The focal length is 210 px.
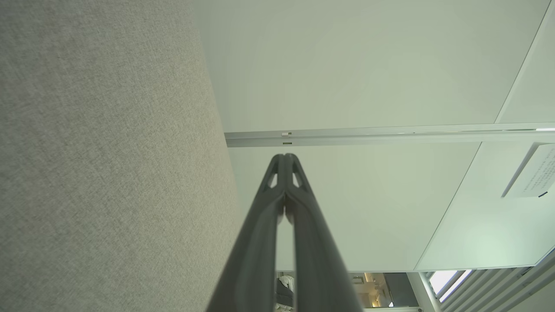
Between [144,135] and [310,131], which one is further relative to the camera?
[310,131]

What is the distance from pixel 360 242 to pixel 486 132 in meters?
0.713

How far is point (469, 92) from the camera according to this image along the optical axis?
0.649 meters

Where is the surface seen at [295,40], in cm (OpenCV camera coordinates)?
(4.1, -30.7, 59.7)

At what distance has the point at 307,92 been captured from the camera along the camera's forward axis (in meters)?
0.674

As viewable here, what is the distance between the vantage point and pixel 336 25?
568 millimetres

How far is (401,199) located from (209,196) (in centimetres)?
87.1

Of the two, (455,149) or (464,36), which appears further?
(455,149)

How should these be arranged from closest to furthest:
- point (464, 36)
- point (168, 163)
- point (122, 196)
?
1. point (122, 196)
2. point (168, 163)
3. point (464, 36)

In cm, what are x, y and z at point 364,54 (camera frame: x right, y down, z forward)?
(24.1, -26.7, 60.0)

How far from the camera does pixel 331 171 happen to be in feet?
2.785

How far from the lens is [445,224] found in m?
0.985

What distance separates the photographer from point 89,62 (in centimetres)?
14.8

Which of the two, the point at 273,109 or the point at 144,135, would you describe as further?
the point at 273,109

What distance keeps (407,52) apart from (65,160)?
2.424 feet

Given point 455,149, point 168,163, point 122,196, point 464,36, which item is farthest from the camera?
point 455,149

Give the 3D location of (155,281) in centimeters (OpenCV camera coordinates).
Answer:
(-13.0, 14.0, 20.9)

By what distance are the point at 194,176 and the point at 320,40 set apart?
51.3cm

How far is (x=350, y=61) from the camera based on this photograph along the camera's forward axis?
61.3 cm

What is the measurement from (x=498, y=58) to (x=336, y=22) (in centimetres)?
50.3

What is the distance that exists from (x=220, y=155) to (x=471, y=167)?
97.6 cm

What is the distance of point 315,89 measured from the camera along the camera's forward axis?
2.191ft

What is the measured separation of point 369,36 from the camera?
57.5 centimetres
